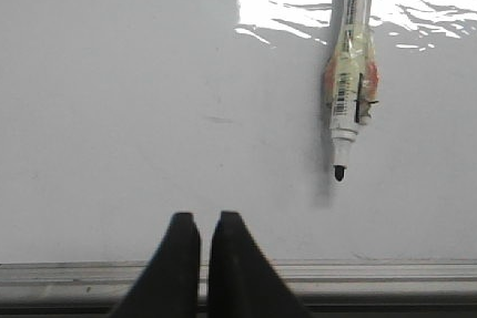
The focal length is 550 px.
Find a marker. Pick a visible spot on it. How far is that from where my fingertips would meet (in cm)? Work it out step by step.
Where the fingertips would meet: pixel (205, 251), depth ≈ 11.6 cm
Marker: pixel (351, 64), depth ≈ 29.4 cm
Ahead = object depth − fingertip depth = 29.4 − 11.6 = 17.8 cm
Right of the fingertips ≈ 7.8 cm
Down from the fingertips ≈ -5.0 cm
Total distance = √(ahead² + right² + down²) = √(17.8² + 7.8² + (-5.0)²) = 20.1 cm
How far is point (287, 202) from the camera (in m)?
0.295
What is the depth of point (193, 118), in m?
0.311
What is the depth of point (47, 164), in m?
0.302
